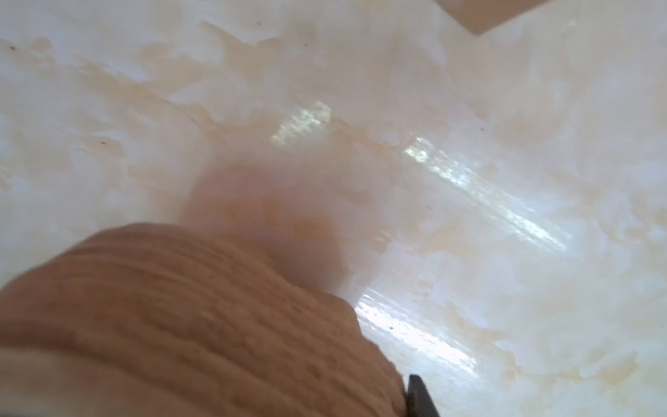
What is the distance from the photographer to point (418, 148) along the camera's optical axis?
122 mm

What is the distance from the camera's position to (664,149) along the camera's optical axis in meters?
0.115

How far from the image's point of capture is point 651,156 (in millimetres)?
116

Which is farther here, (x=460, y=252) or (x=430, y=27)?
(x=460, y=252)

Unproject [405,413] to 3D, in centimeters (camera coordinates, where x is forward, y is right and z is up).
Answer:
(7.4, 1.7, -4.5)

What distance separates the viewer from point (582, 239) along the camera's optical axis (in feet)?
0.420

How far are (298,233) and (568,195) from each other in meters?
0.112

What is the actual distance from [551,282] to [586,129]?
0.062 metres

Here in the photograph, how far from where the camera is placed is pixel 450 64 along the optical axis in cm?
11.3

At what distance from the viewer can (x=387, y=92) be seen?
0.117 meters

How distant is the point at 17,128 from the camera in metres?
0.132

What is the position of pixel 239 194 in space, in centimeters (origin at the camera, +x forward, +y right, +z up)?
(13.3, -3.7, 0.5)

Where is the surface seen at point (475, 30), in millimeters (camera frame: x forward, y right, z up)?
(106, 49, 57)

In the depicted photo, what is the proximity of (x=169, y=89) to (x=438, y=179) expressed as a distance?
105mm

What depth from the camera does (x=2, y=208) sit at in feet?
0.466

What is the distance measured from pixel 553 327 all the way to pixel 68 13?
0.224 meters

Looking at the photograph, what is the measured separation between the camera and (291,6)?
0.112 m

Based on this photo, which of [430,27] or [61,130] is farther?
[61,130]

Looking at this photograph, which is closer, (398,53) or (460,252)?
(398,53)

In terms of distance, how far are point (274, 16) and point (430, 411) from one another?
0.394 feet

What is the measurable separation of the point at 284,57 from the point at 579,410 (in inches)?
8.19
